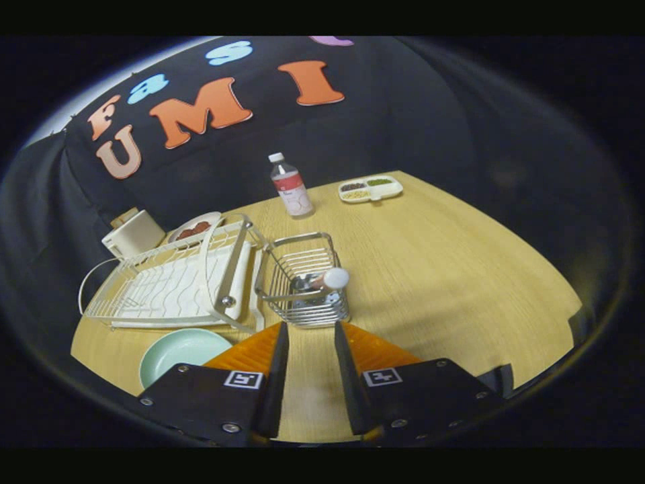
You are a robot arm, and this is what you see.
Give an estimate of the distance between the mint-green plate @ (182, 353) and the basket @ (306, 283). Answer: Measured in 3D, the distance from the mint-green plate @ (182, 353) to the basket @ (306, 283) is 20.9 centimetres.
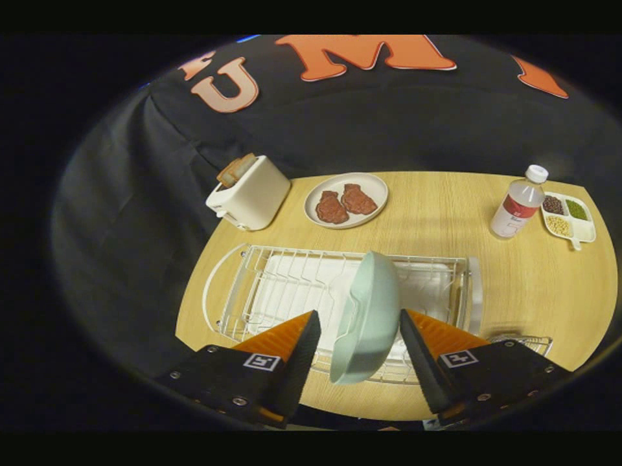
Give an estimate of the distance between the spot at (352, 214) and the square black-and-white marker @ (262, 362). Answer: Measured in 3D, the distance from the spot at (352, 214) to the square black-and-white marker @ (262, 362) is 38.9 centimetres.
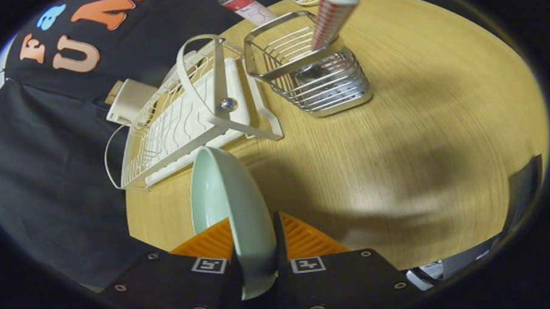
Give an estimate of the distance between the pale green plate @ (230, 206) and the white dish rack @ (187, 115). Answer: Measured in 3D, the distance from the pale green plate @ (230, 206) to the white dish rack @ (187, 115) is 33.2 centimetres.
